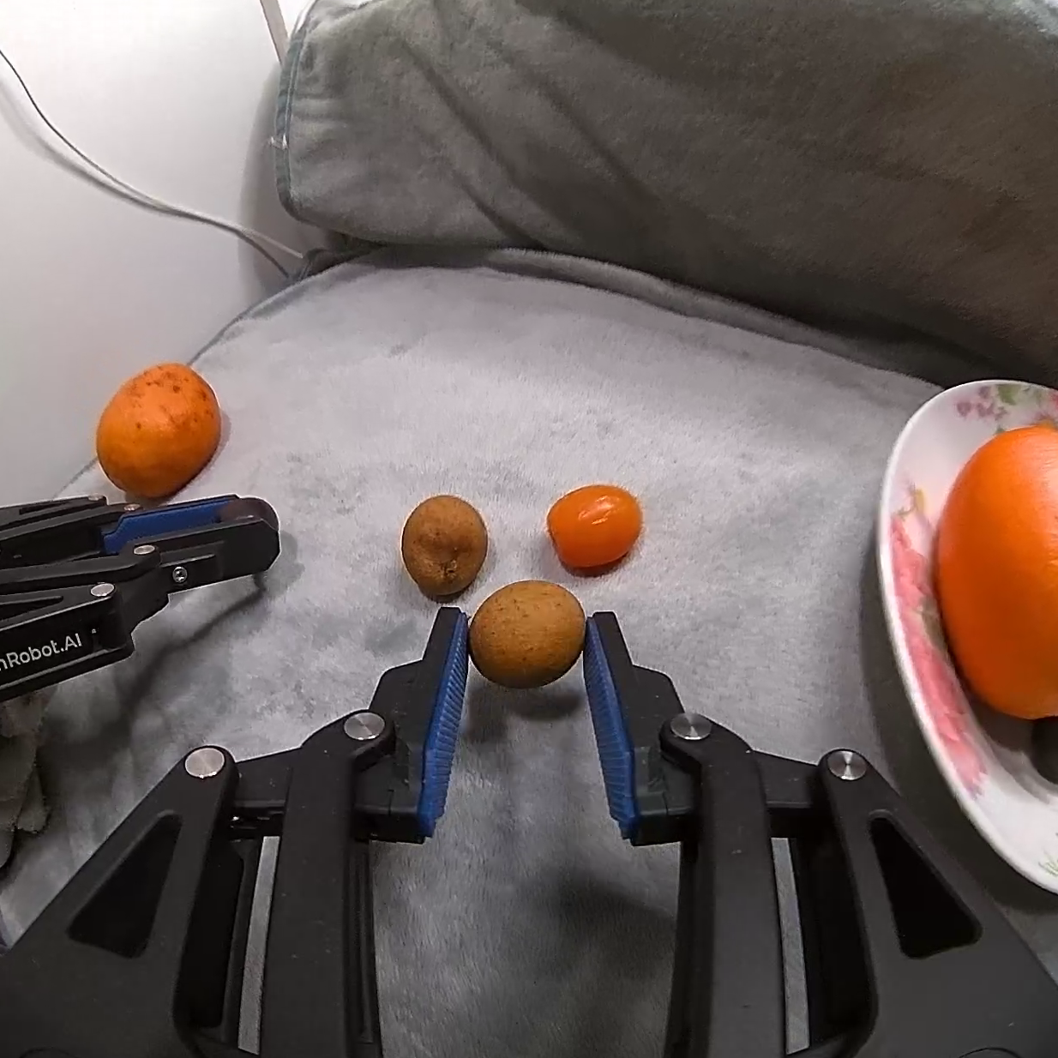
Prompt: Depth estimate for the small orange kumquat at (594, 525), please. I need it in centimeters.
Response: 14.9

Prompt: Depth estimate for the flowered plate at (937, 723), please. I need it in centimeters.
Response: 7.8

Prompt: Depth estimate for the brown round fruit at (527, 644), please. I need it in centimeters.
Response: 11.0

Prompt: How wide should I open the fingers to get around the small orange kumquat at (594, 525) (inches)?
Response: 1.1

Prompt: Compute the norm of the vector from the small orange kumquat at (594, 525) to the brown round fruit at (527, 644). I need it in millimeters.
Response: 49

